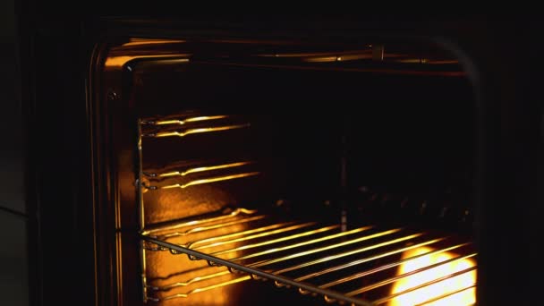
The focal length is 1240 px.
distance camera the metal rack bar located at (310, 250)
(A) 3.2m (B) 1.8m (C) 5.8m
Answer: B
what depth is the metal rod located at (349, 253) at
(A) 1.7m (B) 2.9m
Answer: A
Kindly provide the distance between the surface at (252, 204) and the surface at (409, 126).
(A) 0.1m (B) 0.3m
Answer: B
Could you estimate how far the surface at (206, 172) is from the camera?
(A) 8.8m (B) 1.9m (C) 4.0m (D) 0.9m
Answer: B
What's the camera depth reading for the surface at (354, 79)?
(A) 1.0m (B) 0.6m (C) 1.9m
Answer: C
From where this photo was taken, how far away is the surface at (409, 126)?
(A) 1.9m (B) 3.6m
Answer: A
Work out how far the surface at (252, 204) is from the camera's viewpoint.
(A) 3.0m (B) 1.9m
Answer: B
